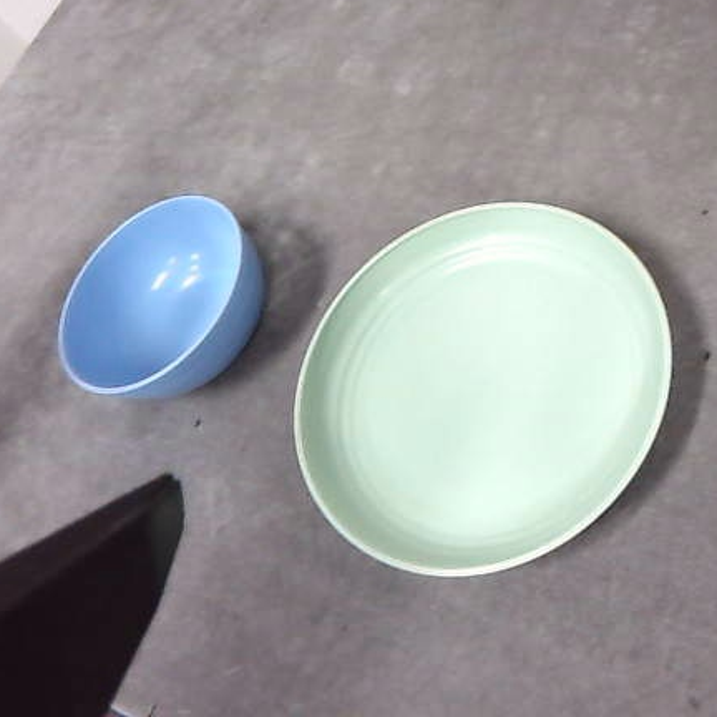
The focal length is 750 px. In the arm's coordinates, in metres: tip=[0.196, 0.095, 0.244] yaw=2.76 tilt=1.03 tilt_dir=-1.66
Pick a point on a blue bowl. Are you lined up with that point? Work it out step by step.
Blue bowl: at (165, 302)
Where the gripper would land, going straight down: (706, 688)
Offset right in the picture ≈ -0.311 m
Offset up in the picture ≈ 0.252 m
Picture right, in the arm's axes = (cos(yaw), sin(yaw)) = (cos(2.76), sin(2.76)) = (-0.928, 0.372)
Picture up, in the arm's axes = (-sin(yaw), cos(yaw)) = (-0.372, -0.928)
Move = offset right × picture right + offset up × picture up = -0.311 × (-0.928, 0.372) + 0.252 × (-0.372, -0.928) = (0.195, -0.350) m
New position = tip + move = (0.196, 0.095) + (0.195, -0.350) = (0.391, -0.255) m
Length of the move = √(0.195² + (-0.350)²) = 0.401 m
Lined up (within 0.02 m)? 0.401 ≥ 0.02, so no
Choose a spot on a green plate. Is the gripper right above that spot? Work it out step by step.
Green plate: at (482, 394)
Where the gripper would land, going straight down: (706, 688)
Offset right in the picture ≈ -0.085 m
Offset up in the picture ≈ 0.139 m
Picture right, in the arm's axes = (cos(yaw), sin(yaw)) = (cos(2.76), sin(2.76)) = (-0.928, 0.372)
Picture up, in the arm's axes = (-sin(yaw), cos(yaw)) = (-0.372, -0.928)
Move = offset right × picture right + offset up × picture up = -0.085 × (-0.928, 0.372) + 0.139 × (-0.372, -0.928) = (0.027, -0.161) m
New position = tip + move = (0.196, 0.095) + (0.027, -0.161) = (0.223, -0.066) m
Length of the move = √(0.027² + (-0.161)²) = 0.163 m
Lined up (within 0.02 m)? 0.163 ≥ 0.02, so no
